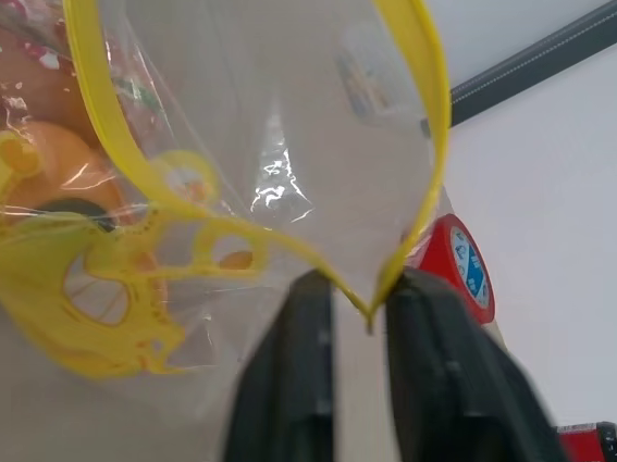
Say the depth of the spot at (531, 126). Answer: around 702 millimeters
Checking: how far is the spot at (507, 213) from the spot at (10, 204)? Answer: around 723 millimeters
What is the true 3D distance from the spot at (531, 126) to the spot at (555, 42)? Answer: around 146 millimeters
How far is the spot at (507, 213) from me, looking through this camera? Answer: around 704 millimeters
